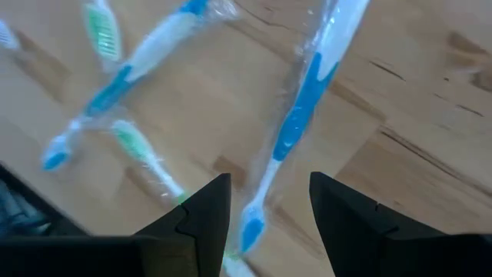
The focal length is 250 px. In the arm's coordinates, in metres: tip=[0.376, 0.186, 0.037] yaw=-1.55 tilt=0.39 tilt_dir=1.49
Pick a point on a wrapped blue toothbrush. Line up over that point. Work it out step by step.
Wrapped blue toothbrush: pixel (296, 124)
Where the gripper would land: (293, 153)
Gap right in the picture ≈ 0.000 m
Gap up in the picture ≈ 0.017 m
Picture right, in the arm's axes = (cos(yaw), sin(yaw)) = (cos(-1.55), sin(-1.55)) = (0.021, -1.000)
Picture up, in the arm's axes = (-sin(yaw), cos(yaw)) = (1.000, 0.021)
Move = gap right × picture right + gap up × picture up = 0.000 × (0.021, -1.000) + 0.017 × (1.000, 0.021) = (0.017, 0.000) m
Target = tip + move = (0.376, 0.186) + (0.017, 0.000) = (0.393, 0.186) m
Distance to move = √(0.017² + 0.000²) = 0.017 m
Lined up already (within 0.02 m)? 0.017 < 0.02, so yes
